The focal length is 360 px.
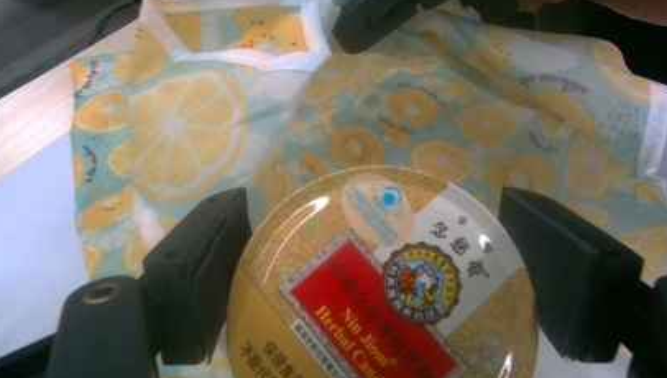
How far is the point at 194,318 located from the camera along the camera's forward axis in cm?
6.4

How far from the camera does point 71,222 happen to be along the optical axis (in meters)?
0.23

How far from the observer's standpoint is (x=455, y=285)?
0.07 metres

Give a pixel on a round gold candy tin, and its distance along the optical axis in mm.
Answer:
(385,293), 69 mm

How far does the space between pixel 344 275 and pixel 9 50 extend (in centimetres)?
175.7

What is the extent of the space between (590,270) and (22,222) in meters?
0.29

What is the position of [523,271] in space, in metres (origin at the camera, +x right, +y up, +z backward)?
(0.038, -0.017, -0.071)

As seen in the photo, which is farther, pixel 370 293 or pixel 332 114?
pixel 332 114

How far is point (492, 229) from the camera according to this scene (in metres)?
0.07

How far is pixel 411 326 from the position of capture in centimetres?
6.8

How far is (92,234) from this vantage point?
22.3cm

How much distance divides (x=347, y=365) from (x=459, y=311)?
2.4 centimetres

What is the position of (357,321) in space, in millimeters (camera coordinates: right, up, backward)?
(5, -25, -69)

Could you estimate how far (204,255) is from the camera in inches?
2.66

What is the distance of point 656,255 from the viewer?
0.768ft

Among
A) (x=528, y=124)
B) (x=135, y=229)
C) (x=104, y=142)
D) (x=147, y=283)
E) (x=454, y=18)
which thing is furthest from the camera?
(x=528, y=124)

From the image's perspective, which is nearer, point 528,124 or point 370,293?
point 370,293
